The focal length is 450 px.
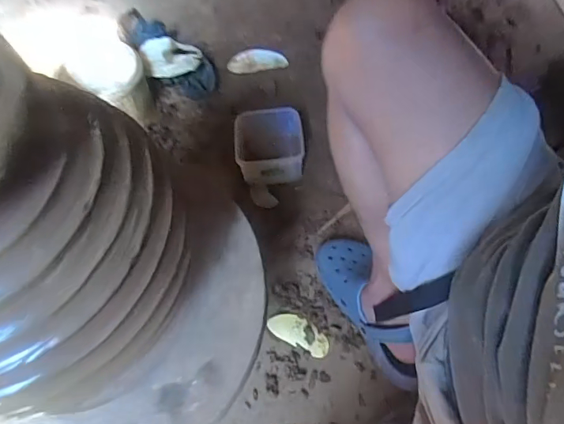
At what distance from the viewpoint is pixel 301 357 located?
751mm

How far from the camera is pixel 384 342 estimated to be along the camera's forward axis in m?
0.649

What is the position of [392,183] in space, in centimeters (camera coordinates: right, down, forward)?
(12.3, -3.2, 49.5)

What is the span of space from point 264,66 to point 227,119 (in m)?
0.179

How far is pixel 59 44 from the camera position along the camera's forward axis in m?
1.322

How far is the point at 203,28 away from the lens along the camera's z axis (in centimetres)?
109.2

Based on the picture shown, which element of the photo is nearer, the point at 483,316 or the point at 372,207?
the point at 483,316

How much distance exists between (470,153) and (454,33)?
0.394 ft

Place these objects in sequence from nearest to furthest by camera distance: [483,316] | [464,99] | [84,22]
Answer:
[483,316] < [464,99] < [84,22]

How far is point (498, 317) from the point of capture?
32.7 centimetres

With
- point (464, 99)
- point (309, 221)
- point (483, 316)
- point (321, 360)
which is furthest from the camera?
point (309, 221)

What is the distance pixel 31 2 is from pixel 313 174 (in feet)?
3.085

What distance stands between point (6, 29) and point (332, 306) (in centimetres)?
120.9

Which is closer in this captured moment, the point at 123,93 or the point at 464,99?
the point at 464,99

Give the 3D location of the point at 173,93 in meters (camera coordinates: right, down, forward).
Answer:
(-0.247, -0.269, 1.016)

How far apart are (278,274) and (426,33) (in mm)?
497

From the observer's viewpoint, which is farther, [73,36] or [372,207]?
[73,36]

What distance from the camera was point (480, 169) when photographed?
452mm

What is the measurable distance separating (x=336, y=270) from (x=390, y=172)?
313 mm

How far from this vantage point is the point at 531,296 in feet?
0.997

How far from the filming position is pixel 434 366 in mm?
436

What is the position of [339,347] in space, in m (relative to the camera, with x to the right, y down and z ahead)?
(0.097, 0.229, 0.753)

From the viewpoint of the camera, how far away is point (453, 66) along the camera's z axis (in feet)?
1.435
